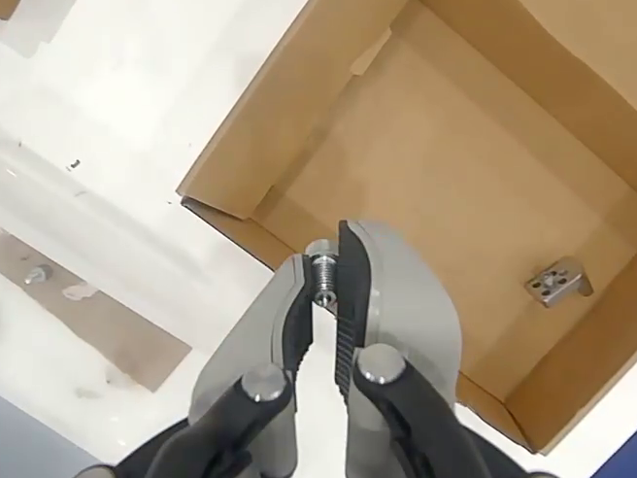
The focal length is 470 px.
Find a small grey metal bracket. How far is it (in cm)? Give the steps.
Pixel: (555, 283)
Edges: (533, 296), (584, 272)
Apparent span = √((584 − 533)² + (296 − 272)²) = 56 px
Actual span ≈ 4.1 cm
Distance = focal length × actual span / apparent span = 470 × 4.1 / 56 = 34.4 cm
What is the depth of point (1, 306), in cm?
37.2
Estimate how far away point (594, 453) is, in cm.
41.8
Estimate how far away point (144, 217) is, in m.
0.361
